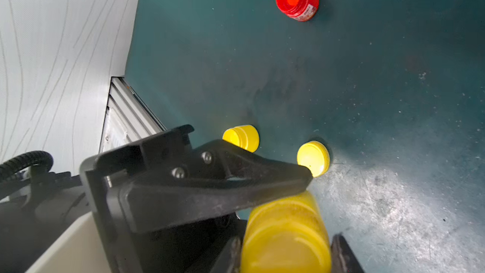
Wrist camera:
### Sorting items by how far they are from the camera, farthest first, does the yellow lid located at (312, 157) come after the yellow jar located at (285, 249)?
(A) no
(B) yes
(A) no

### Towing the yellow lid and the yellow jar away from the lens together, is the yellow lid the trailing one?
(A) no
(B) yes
(A) no

